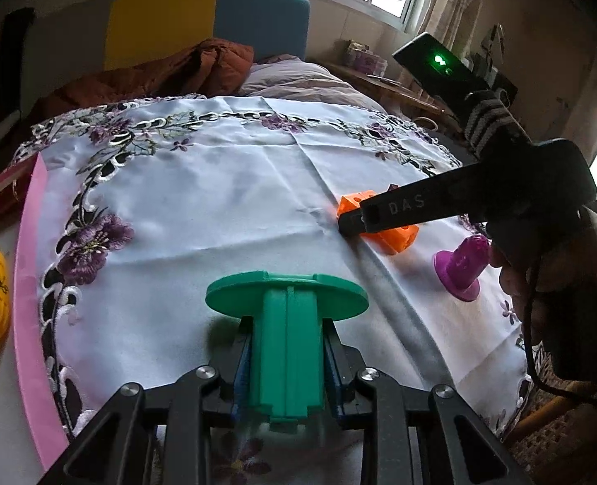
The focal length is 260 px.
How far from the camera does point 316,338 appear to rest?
0.088 m

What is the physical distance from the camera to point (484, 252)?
163mm

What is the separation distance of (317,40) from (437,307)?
1388 millimetres

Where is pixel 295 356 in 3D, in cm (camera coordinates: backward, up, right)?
(-8.2, -3.9, -0.1)

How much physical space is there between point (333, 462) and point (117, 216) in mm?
196

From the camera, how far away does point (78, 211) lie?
14.1 cm

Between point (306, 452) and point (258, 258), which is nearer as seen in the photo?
point (306, 452)

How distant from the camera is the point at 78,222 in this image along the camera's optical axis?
13.4 cm

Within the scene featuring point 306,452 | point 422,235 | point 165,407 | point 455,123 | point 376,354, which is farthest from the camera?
point 455,123

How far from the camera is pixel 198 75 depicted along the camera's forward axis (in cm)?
46.9

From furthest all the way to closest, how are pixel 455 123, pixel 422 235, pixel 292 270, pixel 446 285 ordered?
pixel 455 123 > pixel 422 235 > pixel 446 285 > pixel 292 270

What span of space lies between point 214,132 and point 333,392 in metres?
0.280

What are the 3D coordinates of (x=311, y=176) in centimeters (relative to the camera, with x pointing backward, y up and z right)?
(-24.2, 6.4, 1.3)

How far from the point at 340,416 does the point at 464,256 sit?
6.81 inches

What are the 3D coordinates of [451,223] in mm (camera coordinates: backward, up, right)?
(-259, 24, 179)

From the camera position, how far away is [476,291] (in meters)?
0.185

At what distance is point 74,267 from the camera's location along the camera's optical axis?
111mm

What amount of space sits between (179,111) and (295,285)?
1.061ft

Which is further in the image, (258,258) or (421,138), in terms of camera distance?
(421,138)

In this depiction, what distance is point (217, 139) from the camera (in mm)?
252

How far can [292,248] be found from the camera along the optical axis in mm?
168

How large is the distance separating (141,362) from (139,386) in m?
0.042

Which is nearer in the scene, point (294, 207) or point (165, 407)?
point (165, 407)
